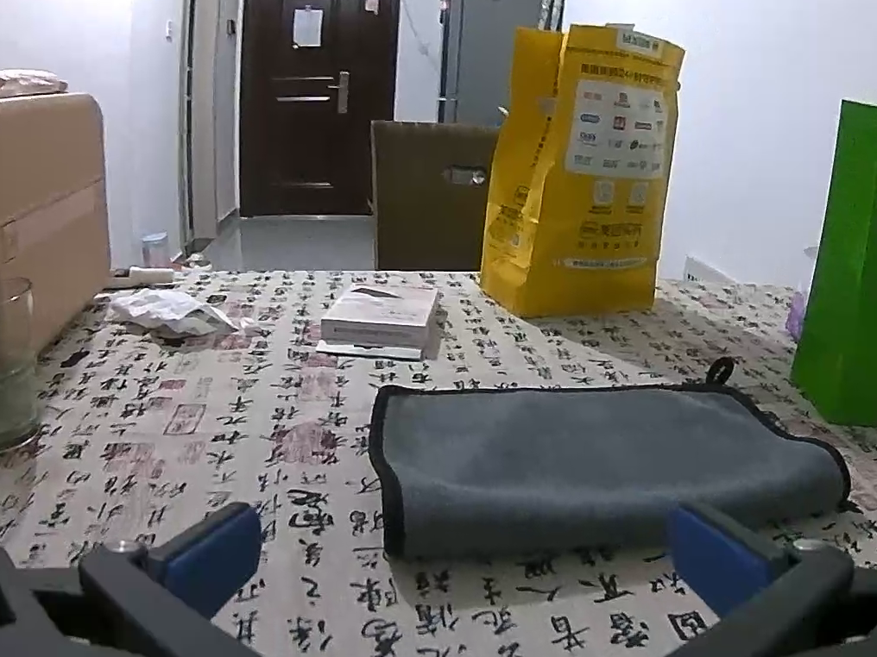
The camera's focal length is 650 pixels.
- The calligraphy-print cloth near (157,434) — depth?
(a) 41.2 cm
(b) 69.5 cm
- a
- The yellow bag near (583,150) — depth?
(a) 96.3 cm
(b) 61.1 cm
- b
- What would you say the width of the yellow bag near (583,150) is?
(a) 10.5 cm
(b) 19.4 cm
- b
